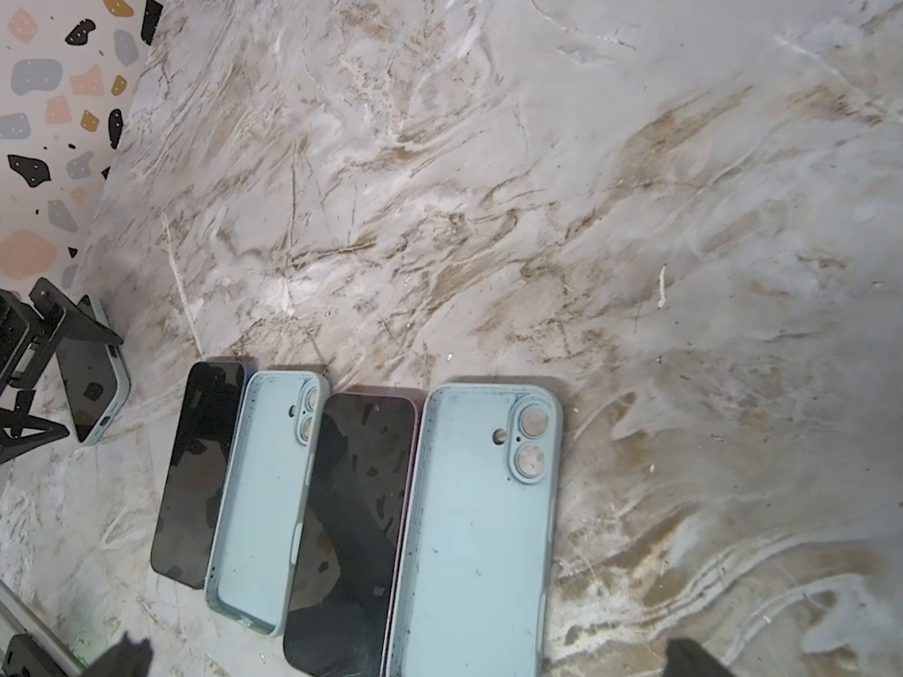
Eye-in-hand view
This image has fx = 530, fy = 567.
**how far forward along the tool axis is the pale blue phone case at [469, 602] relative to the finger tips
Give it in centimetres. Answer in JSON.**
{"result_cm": 11.8}

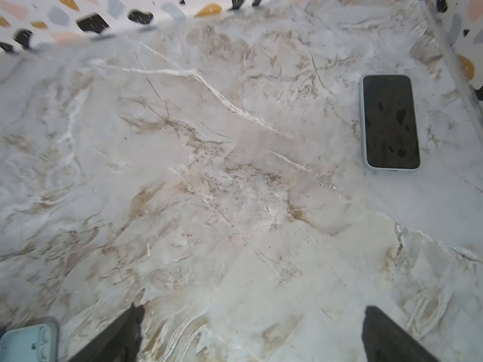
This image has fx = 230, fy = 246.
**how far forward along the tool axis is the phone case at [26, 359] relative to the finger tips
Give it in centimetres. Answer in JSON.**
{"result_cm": 11.3}

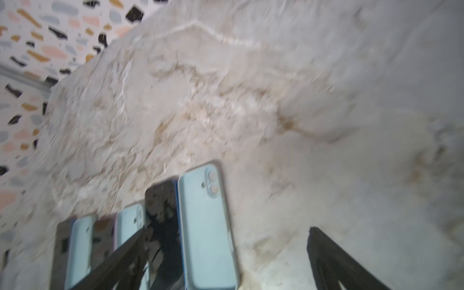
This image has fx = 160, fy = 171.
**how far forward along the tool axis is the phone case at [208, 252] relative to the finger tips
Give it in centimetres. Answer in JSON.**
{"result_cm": 7.3}

